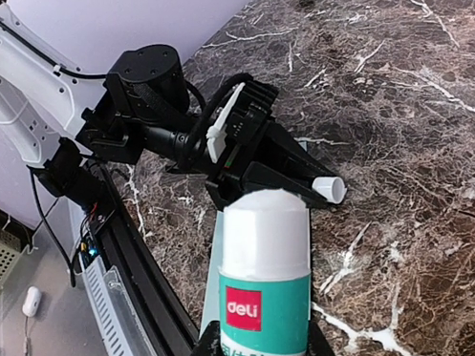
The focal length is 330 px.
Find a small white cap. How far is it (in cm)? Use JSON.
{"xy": [331, 187], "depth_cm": 28.5}
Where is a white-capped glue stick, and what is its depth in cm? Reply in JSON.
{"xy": [265, 272], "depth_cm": 7.1}
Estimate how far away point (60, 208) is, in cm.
65.7
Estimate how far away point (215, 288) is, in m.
0.300
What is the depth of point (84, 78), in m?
0.311
